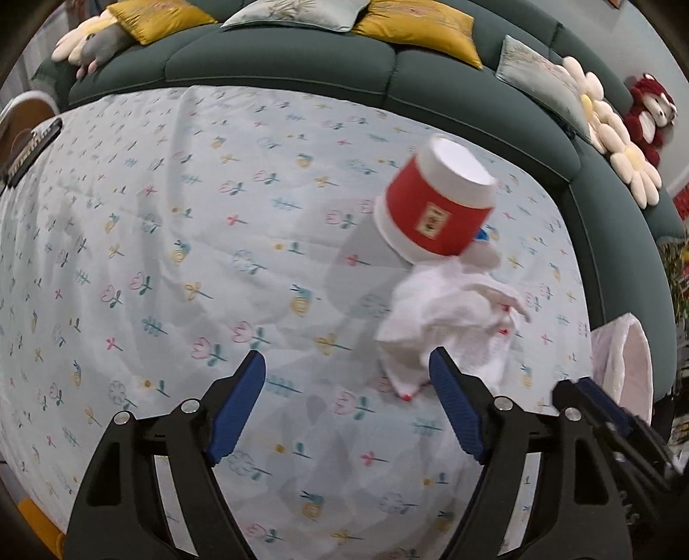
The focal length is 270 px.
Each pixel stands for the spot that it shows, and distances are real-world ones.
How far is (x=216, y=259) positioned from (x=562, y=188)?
1.009m

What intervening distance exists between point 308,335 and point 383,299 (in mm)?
57

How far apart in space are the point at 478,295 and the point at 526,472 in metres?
0.173

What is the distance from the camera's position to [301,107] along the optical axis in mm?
266

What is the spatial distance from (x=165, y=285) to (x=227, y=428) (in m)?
0.131

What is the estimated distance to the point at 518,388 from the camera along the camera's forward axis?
16.9 centimetres

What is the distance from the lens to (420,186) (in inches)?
5.96

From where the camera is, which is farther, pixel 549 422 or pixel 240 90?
pixel 240 90

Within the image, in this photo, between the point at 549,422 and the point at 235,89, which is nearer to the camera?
the point at 549,422

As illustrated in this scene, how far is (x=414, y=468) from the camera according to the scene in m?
0.135

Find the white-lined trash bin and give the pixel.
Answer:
(625,357)

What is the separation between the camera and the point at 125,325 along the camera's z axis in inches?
5.43

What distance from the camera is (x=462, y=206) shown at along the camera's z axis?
14.3 centimetres

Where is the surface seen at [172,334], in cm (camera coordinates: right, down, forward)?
(-11.4, 3.6, 14.5)

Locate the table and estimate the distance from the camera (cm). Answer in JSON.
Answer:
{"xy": [172, 216], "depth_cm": 17.9}

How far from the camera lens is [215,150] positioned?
0.217 metres

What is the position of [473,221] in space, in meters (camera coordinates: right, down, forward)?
(0.081, -0.037, 0.151)

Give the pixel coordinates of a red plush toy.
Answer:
(650, 112)

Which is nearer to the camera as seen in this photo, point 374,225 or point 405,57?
point 374,225

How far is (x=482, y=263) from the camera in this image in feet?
0.523
